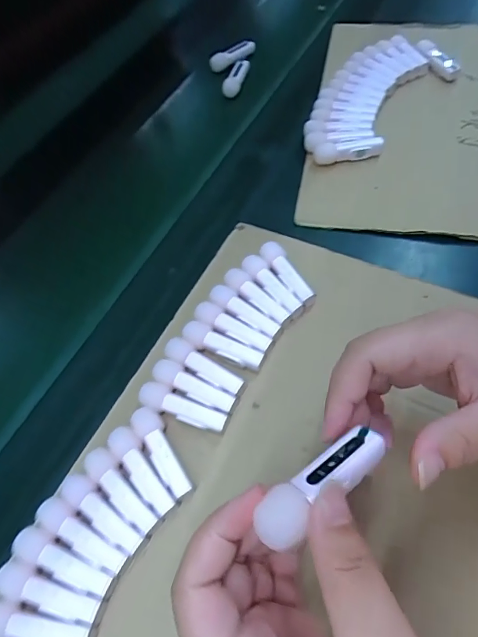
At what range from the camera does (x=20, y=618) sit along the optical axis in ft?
0.782

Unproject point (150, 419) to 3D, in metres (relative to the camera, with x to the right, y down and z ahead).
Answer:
(-0.059, 0.067, 0.292)

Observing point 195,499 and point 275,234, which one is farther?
point 275,234

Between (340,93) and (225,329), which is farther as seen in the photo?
(340,93)

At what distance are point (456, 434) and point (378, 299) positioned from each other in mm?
180

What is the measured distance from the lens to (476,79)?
46.6 centimetres

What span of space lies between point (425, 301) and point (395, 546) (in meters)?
0.177

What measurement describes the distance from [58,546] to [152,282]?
0.665 ft

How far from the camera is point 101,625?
0.245 metres

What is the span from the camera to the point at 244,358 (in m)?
0.311

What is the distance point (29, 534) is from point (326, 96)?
46.5cm

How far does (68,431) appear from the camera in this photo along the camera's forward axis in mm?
323

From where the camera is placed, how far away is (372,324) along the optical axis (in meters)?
0.336

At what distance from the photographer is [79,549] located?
0.256 m

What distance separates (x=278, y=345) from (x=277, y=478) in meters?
0.097

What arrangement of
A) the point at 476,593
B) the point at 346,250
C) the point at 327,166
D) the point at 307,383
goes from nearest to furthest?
1. the point at 476,593
2. the point at 307,383
3. the point at 346,250
4. the point at 327,166

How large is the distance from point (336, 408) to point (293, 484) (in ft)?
0.138

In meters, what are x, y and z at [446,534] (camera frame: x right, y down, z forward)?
(0.120, 0.124, 0.252)

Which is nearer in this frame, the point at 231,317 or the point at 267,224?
the point at 231,317

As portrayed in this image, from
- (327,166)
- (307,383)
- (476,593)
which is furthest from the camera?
(327,166)

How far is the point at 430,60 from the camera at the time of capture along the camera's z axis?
1.558ft

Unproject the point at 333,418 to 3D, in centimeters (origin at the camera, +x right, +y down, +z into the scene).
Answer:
(4.2, 4.4, 19.4)

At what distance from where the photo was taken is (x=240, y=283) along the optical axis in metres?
0.343
